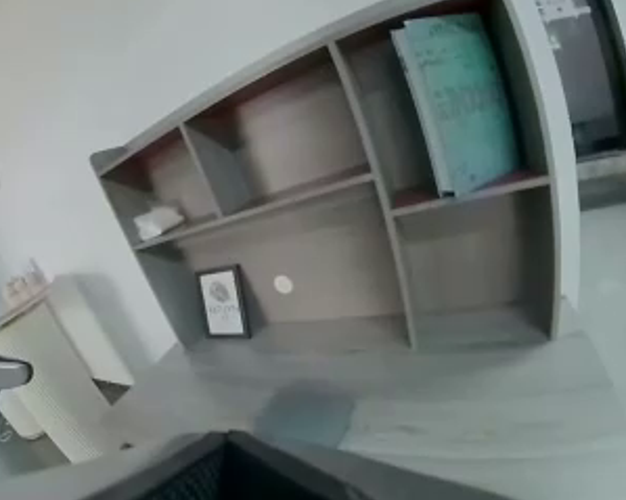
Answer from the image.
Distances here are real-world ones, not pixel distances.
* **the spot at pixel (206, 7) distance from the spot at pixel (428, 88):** 0.49 m
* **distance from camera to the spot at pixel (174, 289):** 0.83 m
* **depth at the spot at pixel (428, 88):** 0.42 m
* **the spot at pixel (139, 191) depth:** 0.77 m
